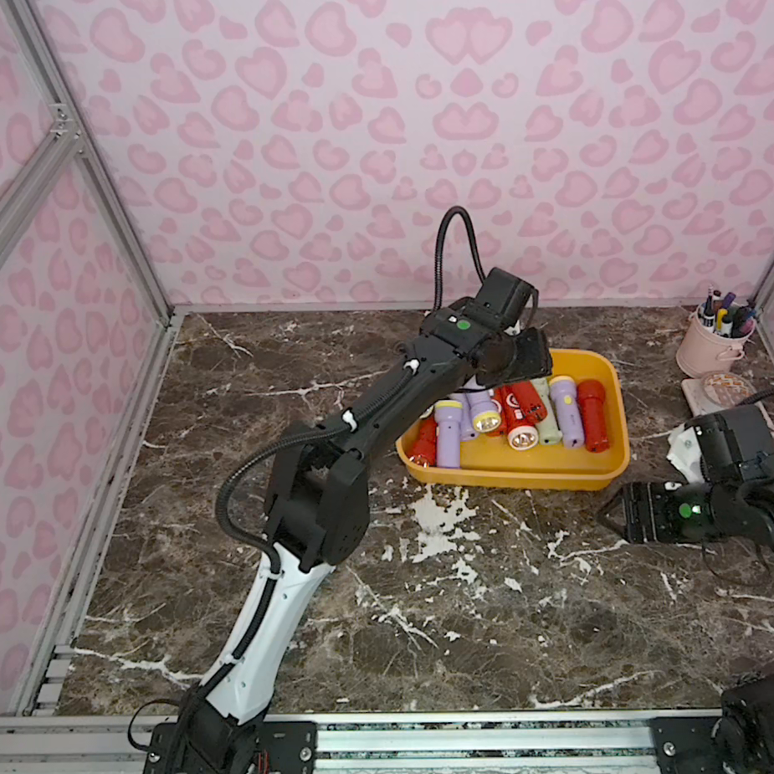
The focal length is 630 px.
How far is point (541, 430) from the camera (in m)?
1.006
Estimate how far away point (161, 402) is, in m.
1.094
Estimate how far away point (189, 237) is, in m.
1.141
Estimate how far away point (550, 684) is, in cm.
80.4
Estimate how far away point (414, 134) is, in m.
1.004
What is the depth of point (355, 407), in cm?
62.2
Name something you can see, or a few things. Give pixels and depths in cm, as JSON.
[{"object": "red flashlight white head", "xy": [524, 434], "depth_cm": 100.4}, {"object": "red flashlight", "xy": [592, 394], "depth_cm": 104.7}, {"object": "pink pen holder cup", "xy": [703, 353], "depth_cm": 105.4}, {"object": "pens in cup", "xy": [721, 314], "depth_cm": 102.3}]
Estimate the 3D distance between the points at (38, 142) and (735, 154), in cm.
106.9
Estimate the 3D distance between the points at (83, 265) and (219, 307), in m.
0.283
